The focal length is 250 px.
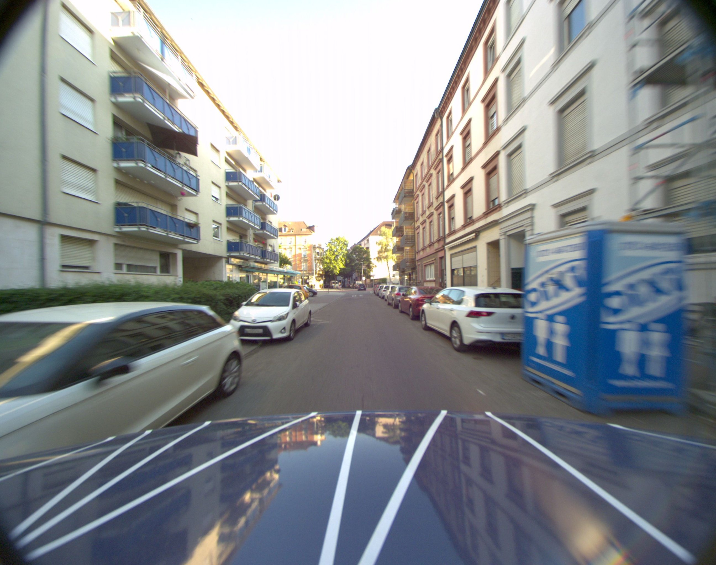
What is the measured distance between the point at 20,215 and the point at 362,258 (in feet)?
213

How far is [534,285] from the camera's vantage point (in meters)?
3.67

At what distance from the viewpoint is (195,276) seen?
62.9 ft

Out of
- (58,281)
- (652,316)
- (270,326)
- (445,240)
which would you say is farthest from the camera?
(445,240)

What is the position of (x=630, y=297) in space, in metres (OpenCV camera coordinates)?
(3.00, 0.13, 2.78)

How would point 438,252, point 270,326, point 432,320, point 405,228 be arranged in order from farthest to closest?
point 405,228 > point 438,252 > point 432,320 > point 270,326

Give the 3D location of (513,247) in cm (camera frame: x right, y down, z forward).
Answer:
(676, -165, 1103)

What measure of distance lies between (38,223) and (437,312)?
42.3ft

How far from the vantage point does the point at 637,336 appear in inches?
109

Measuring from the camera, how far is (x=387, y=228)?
234ft

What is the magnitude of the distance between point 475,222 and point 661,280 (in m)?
12.0

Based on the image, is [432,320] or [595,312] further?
[432,320]

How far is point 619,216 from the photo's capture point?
625 cm

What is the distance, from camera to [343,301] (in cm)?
2469

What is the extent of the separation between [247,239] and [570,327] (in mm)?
24390

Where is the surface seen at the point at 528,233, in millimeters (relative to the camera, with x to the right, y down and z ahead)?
(6323, -1938, 9416)

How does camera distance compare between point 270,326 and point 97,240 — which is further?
point 97,240

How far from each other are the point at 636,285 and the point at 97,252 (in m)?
15.5

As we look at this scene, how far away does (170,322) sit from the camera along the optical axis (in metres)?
2.91

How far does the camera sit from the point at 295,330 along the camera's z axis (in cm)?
780

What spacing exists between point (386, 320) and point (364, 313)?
2.64m

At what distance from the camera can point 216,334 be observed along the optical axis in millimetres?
3637
